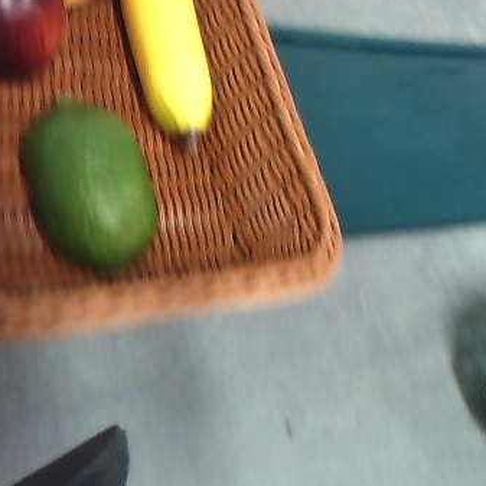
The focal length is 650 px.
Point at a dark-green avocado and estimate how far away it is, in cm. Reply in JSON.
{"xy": [88, 185], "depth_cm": 28.6}
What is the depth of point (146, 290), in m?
0.278
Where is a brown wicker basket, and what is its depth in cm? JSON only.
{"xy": [254, 211], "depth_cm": 36.2}
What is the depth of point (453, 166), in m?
0.492
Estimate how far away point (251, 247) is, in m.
0.362
